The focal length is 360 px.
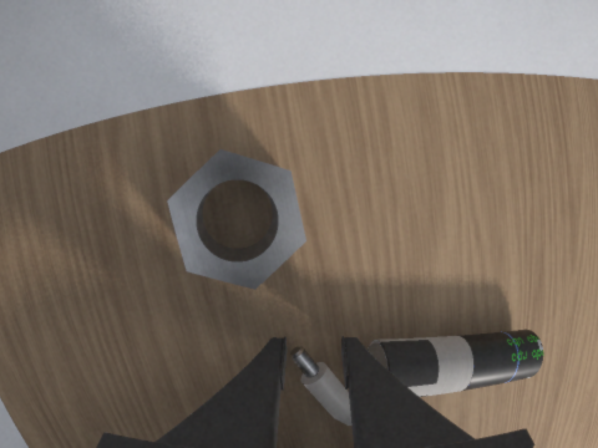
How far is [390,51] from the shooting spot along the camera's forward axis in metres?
0.108

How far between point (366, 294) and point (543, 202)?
3.36 inches

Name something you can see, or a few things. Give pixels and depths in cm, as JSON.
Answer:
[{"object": "battery", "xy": [460, 360], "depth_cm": 10.7}, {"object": "plug", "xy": [323, 385], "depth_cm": 10.9}, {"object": "nut", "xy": [226, 258], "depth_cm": 9.4}]

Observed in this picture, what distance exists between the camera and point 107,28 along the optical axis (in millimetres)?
92

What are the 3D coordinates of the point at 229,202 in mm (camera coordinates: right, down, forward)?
(-20, -6, 106)

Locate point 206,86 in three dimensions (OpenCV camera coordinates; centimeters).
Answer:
(-2.8, -4.1, 10.0)

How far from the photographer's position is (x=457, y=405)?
133mm

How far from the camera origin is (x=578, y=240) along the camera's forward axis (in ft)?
0.438

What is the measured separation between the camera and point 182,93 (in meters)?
0.099

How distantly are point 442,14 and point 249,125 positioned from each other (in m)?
0.080

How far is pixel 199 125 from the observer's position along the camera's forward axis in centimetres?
10.2

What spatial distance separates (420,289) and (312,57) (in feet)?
0.280

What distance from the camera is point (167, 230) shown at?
10.4 cm

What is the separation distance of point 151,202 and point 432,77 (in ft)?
0.326

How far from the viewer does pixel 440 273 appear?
0.399ft
